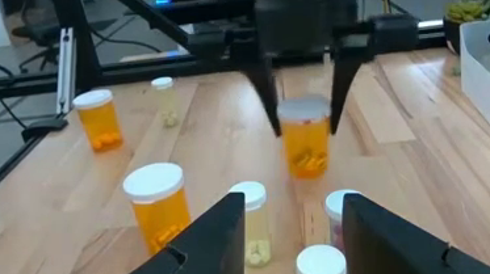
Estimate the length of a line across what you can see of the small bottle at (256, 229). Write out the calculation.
Physical size ≈ 6.4 cm
Edge pixels: (245, 181), (264, 265)
Size in pixels = √((264 − 245)² + (265 − 181)²) = 86 px
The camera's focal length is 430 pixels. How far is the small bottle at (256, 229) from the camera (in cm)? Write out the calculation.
Distance = focal length × physical size ÷ size in pixels = 430 × 6.4 ÷ 86 = 32.0 cm
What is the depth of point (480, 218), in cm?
32.7
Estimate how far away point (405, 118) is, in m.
0.494
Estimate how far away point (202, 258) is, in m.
0.069
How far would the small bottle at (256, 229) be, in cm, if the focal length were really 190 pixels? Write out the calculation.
Distance = focal length × physical size ÷ size in pixels = 190 × 6.4 ÷ 86 = 14.1 cm
